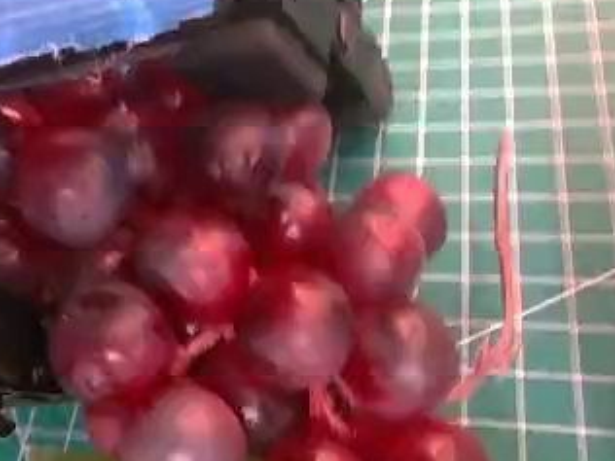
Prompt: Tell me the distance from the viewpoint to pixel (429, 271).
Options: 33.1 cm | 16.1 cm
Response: 16.1 cm

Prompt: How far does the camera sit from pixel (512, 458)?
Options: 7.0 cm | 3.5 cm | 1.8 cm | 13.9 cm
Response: 13.9 cm

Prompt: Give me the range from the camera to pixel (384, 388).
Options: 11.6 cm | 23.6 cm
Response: 11.6 cm

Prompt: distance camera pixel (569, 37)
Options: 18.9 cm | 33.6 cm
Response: 18.9 cm

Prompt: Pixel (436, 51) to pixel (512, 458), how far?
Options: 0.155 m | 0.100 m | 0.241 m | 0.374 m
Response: 0.100 m

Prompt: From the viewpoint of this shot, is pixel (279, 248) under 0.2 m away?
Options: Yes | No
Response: Yes

